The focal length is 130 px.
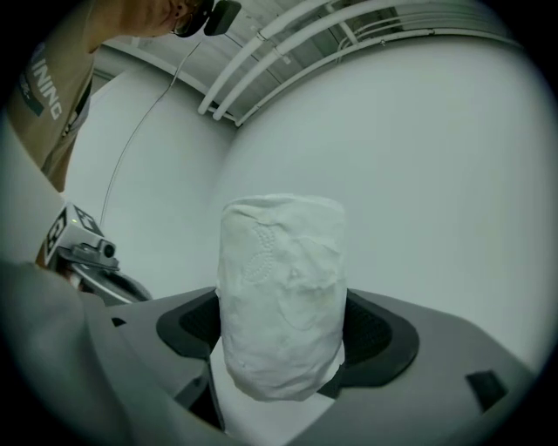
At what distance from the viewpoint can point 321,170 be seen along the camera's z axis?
0.388 metres

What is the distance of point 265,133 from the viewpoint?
2.583 feet

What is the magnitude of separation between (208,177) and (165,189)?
1.329 ft

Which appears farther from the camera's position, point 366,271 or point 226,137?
point 226,137

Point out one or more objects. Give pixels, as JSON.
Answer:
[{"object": "roll", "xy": [282, 296]}]

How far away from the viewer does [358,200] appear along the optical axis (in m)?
0.283

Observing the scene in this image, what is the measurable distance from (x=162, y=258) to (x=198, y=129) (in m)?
1.251

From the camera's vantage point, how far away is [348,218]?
0.945 ft

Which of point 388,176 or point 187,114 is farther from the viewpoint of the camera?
point 187,114

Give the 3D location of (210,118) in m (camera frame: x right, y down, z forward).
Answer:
(-0.784, -1.173, 1.167)

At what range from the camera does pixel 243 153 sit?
90.5 centimetres

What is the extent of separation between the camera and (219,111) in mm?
1037

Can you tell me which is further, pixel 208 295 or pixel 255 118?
pixel 255 118

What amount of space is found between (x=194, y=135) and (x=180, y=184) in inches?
21.98

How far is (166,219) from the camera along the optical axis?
799mm

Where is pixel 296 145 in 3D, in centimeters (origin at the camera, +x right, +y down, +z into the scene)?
(7.1, -33.5, 52.3)

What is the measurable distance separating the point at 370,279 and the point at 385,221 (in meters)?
0.121

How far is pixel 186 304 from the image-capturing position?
0.063 m
